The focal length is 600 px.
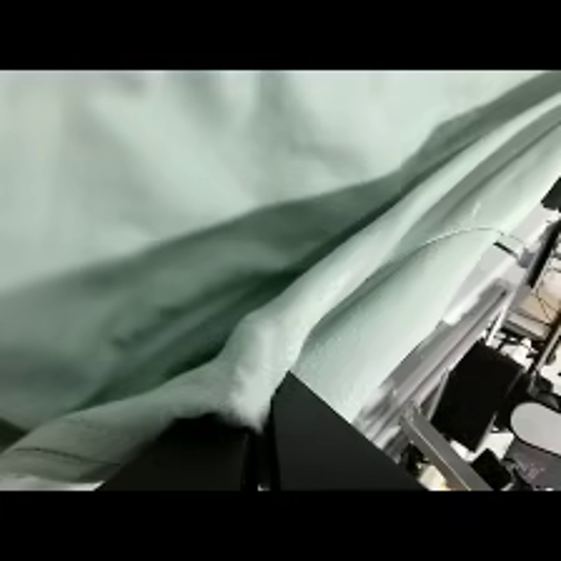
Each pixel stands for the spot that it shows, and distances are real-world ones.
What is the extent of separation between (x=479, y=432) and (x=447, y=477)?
0.184 m

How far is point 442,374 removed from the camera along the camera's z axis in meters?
0.790

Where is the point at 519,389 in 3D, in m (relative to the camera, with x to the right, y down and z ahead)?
(0.338, 0.130, 0.788)

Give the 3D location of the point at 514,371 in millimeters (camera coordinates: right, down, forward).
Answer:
(337, 109, 803)

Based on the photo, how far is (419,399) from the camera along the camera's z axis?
74.1 centimetres

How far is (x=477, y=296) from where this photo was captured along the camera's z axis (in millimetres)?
855

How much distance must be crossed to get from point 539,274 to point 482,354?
0.500m

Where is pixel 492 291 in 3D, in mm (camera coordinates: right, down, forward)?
(348, 2, 908)

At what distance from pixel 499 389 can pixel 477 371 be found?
3.9cm

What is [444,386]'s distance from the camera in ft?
2.734

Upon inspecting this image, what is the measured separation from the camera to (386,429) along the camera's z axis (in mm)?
693

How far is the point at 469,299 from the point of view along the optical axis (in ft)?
2.697

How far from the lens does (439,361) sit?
2.568 ft

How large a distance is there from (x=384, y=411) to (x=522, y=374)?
0.239 meters

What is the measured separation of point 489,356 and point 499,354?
0.053 feet

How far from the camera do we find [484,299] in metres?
0.888

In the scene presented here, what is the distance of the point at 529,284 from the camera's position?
4.084ft
